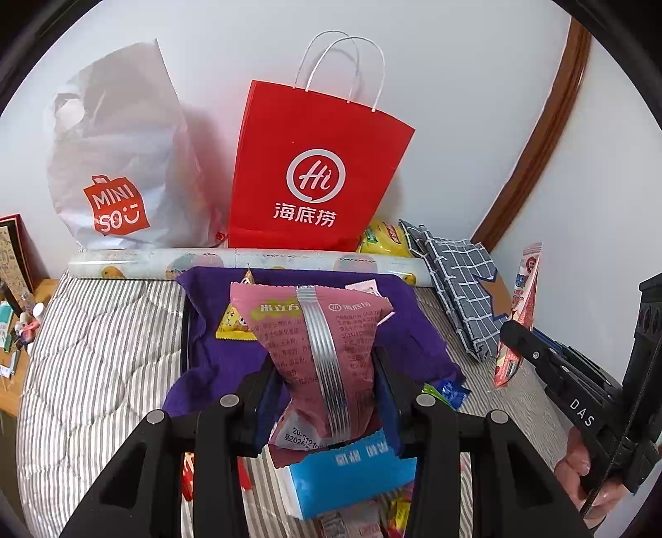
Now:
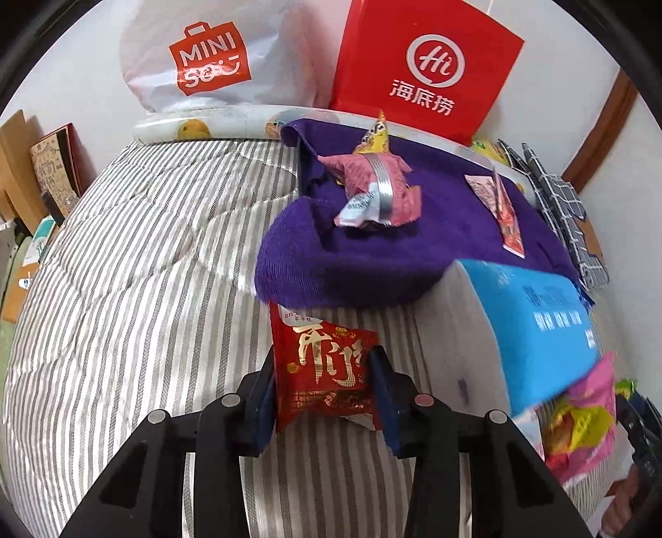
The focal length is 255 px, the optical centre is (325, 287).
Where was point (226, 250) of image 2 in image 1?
[146, 401]
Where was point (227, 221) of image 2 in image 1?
[144, 375]
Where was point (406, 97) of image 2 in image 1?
[289, 218]
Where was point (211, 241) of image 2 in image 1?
[136, 392]
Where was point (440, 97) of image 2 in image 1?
[321, 212]
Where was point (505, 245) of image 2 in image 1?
hidden
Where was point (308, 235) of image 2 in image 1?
[185, 409]
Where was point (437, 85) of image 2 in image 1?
[317, 200]
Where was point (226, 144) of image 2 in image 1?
[139, 285]
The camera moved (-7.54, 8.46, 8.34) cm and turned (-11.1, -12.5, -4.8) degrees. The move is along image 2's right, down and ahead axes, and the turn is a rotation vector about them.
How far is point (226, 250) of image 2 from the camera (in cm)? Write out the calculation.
Match in image 1: (146, 401)
Lens distortion: too large to triangulate
Estimated depth ≈ 16.4 cm
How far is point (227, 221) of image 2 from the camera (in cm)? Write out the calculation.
Match in image 1: (144, 375)
Lens distortion: too large to triangulate
Estimated depth ≈ 17.9 cm
